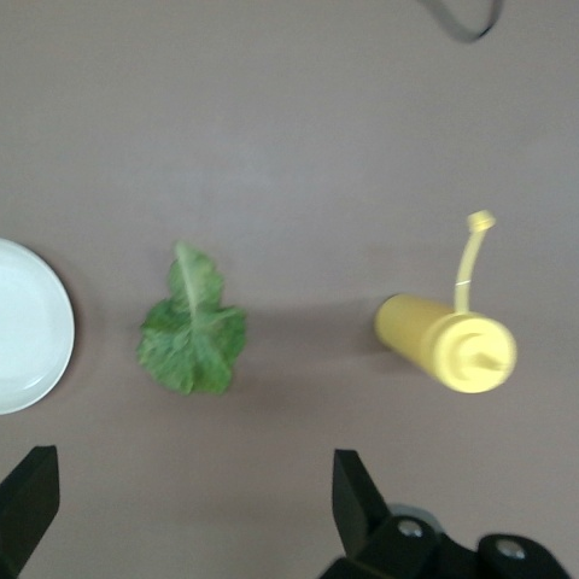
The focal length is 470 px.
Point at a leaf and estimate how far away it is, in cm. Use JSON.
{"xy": [192, 344], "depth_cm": 51.3}
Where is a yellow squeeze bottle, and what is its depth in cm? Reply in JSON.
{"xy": [462, 346], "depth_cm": 35.4}
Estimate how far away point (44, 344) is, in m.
0.532
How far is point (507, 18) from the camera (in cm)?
49.3
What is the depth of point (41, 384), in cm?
52.7
